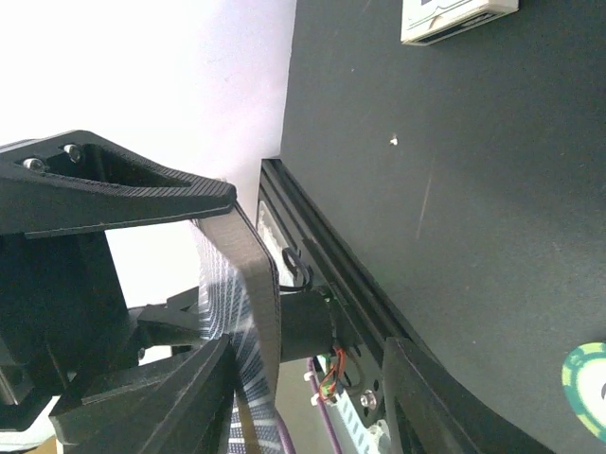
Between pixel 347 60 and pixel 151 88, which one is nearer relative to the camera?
pixel 347 60

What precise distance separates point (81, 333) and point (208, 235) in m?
0.09

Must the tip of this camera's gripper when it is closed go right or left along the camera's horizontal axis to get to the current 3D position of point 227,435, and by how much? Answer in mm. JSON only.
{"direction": "left", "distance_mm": 20}

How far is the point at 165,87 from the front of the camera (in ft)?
1.63

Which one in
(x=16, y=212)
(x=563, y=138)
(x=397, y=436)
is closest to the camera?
(x=397, y=436)

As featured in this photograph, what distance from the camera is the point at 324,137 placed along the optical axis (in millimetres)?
380

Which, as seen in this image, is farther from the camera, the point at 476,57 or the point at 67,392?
the point at 476,57

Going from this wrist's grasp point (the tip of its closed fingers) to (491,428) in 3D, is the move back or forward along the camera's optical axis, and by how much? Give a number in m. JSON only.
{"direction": "back", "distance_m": 0.043}

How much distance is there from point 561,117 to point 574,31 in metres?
0.03

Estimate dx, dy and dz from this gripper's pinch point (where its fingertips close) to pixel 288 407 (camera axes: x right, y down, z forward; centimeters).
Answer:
(-1.9, 23.3, 45.2)

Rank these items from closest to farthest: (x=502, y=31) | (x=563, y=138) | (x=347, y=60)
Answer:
(x=563, y=138) → (x=502, y=31) → (x=347, y=60)

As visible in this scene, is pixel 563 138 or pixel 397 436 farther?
pixel 563 138

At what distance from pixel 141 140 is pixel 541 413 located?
0.54 meters

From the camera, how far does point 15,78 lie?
1.444ft

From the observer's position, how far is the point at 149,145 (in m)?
0.53

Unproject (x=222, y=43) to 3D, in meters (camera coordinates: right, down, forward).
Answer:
(-0.101, -0.245, 0.489)

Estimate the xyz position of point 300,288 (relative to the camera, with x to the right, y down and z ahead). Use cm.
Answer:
(0.2, 6.4, 38.9)

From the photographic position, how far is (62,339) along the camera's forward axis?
143mm

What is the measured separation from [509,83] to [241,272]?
0.539ft

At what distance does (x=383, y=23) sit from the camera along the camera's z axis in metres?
0.27

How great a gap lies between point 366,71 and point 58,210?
0.837ft

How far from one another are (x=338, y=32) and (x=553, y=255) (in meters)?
0.27

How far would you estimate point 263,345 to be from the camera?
0.10 m

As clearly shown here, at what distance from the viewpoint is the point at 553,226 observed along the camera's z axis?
162 millimetres

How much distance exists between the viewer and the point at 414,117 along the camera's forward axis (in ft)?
0.81

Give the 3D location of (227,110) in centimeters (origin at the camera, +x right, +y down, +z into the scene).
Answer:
(-10.4, -17.3, 54.1)

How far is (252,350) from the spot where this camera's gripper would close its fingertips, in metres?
0.01
